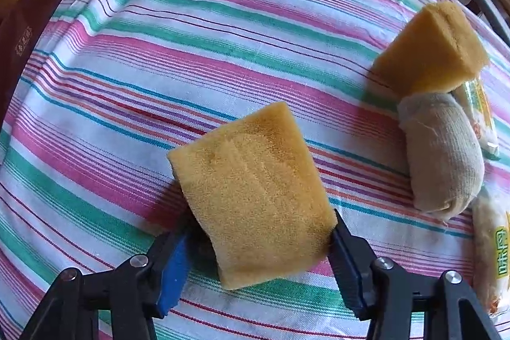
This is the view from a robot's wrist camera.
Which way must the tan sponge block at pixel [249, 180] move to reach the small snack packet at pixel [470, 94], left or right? Right.
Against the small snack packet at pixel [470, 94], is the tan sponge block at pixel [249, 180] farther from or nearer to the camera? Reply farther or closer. Closer.
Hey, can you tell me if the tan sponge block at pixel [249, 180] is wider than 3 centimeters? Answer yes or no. Yes.
